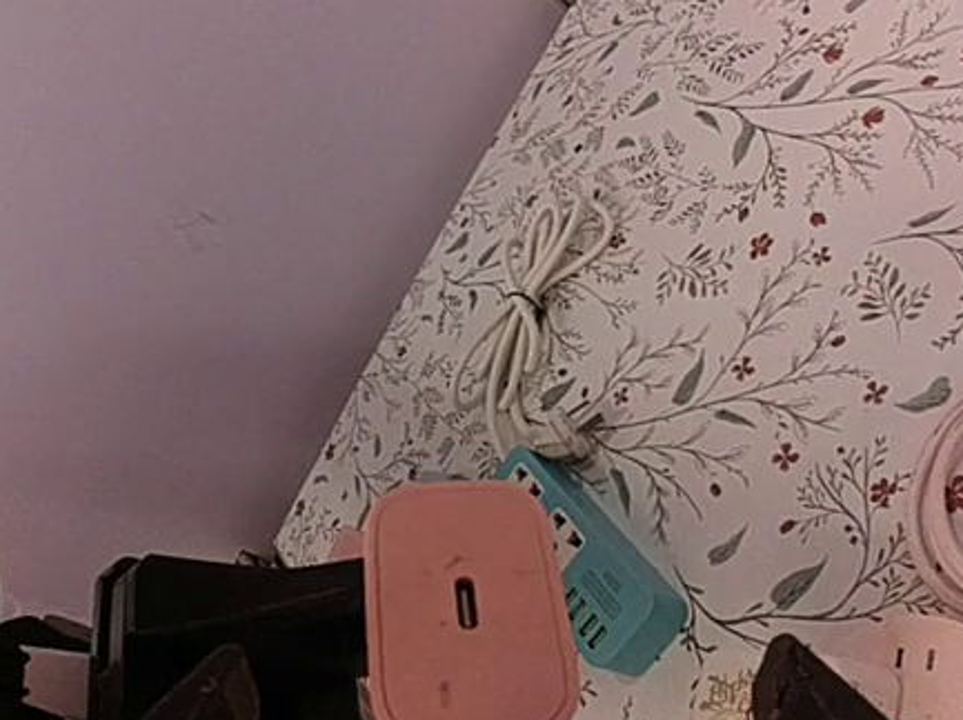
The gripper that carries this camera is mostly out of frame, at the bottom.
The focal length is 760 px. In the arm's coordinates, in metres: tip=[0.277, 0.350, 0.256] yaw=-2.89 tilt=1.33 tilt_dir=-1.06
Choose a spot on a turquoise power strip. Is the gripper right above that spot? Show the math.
Turquoise power strip: at (623, 610)
Going straight down, the gripper lands at: (505, 686)
Gap right in the picture ≈ -0.135 m (as if seen from straight overhead; perspective puts the point's pixel right of the landing spot)
Gap up in the picture ≈ 0.107 m
Picture right, in the arm's axes = (cos(yaw), sin(yaw)) = (cos(-2.89), sin(-2.89)) = (-0.969, -0.249)
Picture up, in the arm's axes = (-sin(yaw), cos(yaw)) = (0.249, -0.969)
Move = gap right × picture right + gap up × picture up = -0.135 × (-0.969, -0.249) + 0.107 × (0.249, -0.969) = (0.157, -0.070) m
Target = tip + move = (0.277, 0.350) + (0.157, -0.070) = (0.434, 0.280) m
Distance to move = √(0.157² + (-0.070)²) = 0.172 m
Lined up (within 0.02 m)? 0.172 ≥ 0.02, so no
